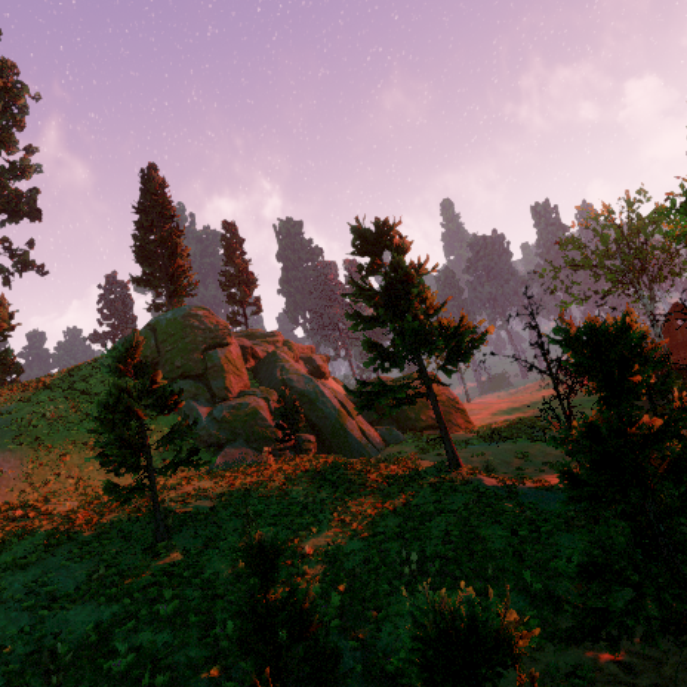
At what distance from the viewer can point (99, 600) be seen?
12068mm

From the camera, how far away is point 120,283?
257ft

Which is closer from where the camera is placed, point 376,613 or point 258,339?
point 376,613

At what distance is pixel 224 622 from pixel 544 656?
6578 mm

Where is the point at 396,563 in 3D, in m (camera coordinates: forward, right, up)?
(13.33, 1.45, -5.87)

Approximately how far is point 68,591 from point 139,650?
10.4ft

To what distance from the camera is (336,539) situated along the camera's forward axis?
14.6m

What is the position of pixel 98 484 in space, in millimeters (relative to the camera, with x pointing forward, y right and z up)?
(23410, -11585, -6604)

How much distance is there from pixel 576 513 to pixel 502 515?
9434mm

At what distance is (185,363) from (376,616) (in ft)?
70.5

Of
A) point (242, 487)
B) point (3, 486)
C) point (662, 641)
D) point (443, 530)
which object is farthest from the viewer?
point (3, 486)

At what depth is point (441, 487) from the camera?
58.3 feet

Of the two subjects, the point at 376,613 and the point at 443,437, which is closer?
the point at 376,613

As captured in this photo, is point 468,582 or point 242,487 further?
point 242,487

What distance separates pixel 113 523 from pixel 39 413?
14.4 metres

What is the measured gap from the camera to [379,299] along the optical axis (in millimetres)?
21047

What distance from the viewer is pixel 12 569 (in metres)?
13.0

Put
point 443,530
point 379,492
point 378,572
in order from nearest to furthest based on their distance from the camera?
1. point 378,572
2. point 443,530
3. point 379,492

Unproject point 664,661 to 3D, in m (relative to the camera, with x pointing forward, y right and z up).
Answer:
(9.13, 5.91, -5.79)

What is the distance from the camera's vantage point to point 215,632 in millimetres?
10660

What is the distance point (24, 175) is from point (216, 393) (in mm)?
36828

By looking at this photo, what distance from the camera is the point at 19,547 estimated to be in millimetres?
14115

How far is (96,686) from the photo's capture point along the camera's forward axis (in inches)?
388
